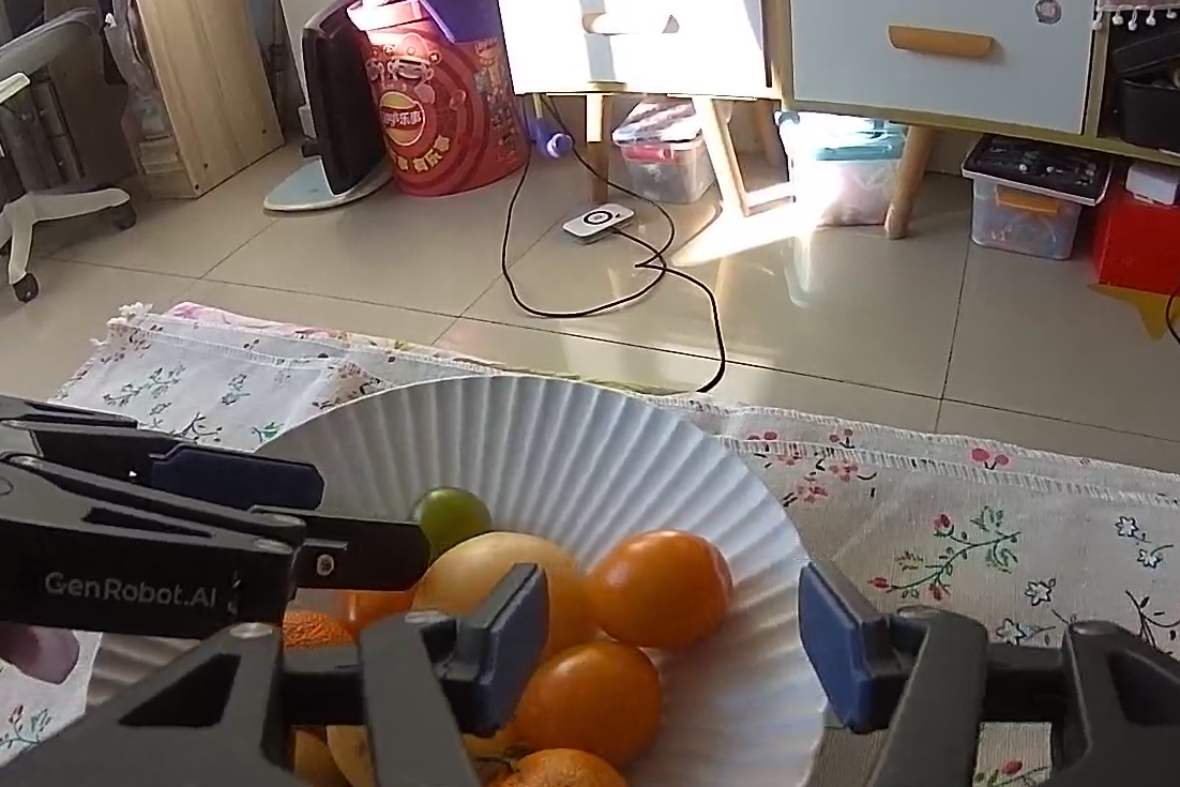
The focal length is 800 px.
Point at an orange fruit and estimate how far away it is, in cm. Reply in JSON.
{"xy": [664, 585], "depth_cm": 19.2}
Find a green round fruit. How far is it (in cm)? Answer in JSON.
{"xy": [450, 512], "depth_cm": 23.1}
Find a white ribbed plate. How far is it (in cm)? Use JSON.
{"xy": [574, 464], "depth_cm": 25.6}
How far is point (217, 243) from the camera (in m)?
1.30
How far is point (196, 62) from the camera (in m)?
1.41
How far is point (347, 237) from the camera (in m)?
1.23
